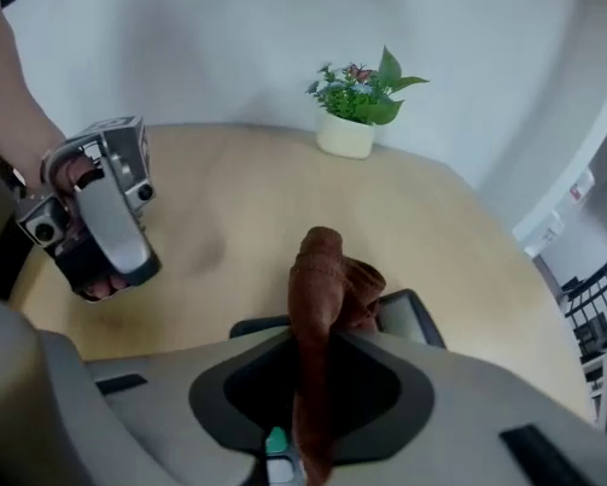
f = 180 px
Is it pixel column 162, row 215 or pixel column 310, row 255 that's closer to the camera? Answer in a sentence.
The closer one is pixel column 310, row 255.
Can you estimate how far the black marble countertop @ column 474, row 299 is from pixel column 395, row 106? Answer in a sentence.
I can't answer that: there isn't a black marble countertop in the photo.
